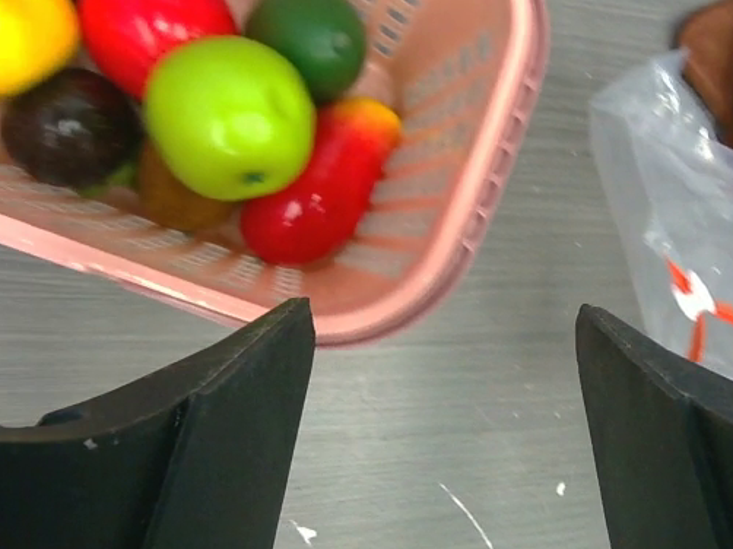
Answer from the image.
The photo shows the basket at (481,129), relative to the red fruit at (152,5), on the right.
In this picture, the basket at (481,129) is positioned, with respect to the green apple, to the right.
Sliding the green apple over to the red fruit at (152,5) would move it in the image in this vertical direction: up.
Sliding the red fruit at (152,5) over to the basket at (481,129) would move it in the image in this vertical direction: down.
